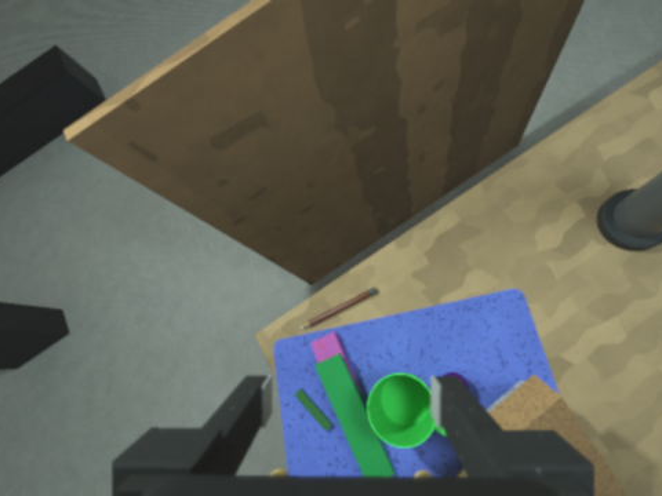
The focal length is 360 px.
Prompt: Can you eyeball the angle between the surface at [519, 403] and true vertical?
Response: 40°

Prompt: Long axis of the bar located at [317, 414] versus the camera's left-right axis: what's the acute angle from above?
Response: 44°

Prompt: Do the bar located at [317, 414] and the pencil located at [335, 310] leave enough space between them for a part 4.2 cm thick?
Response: yes

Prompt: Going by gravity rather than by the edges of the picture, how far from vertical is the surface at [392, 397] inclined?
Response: 90°

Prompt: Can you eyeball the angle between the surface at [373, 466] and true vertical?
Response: 79°

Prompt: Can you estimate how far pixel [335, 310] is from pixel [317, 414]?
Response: 15.3 cm

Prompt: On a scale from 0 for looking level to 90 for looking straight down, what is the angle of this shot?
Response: 68°

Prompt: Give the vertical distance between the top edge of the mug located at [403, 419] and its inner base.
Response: 9.5 cm

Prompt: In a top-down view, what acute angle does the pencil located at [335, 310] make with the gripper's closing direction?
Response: 25°

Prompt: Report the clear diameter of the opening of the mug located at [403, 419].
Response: 7.9 cm

